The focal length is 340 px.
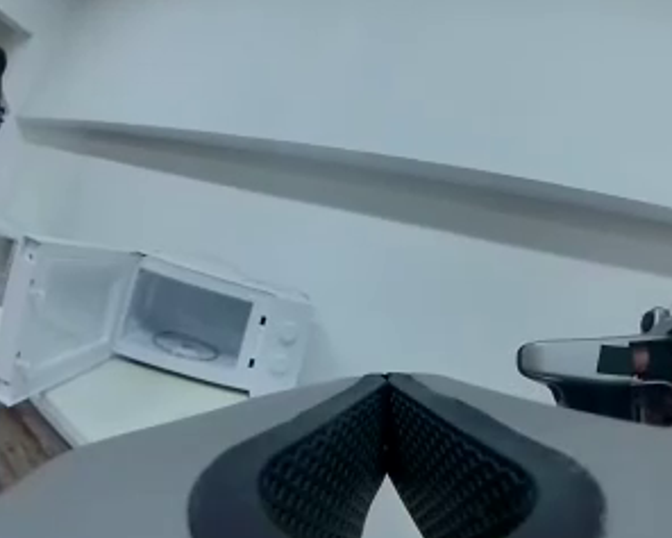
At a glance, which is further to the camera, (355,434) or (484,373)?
(484,373)

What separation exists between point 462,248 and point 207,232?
3.140 ft

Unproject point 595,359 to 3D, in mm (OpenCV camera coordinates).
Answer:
(169, 67, 191)

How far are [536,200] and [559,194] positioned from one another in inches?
4.02

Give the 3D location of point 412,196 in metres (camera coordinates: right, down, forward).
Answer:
(0.244, -0.232, 1.064)

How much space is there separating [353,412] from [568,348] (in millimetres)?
187

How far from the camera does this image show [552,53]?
797mm

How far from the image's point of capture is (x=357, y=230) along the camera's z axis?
3.662 feet

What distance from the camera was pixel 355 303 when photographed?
1.08 metres

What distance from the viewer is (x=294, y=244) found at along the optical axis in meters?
1.19

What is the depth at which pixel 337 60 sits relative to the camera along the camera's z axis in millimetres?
1062

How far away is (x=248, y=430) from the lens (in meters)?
0.08

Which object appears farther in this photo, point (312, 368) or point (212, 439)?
point (312, 368)

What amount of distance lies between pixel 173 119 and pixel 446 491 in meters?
1.57

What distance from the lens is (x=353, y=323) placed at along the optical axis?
1.08m

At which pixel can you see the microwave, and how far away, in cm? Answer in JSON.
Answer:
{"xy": [196, 321], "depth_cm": 104.2}

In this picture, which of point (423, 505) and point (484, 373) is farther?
point (484, 373)

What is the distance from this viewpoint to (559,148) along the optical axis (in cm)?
77.1
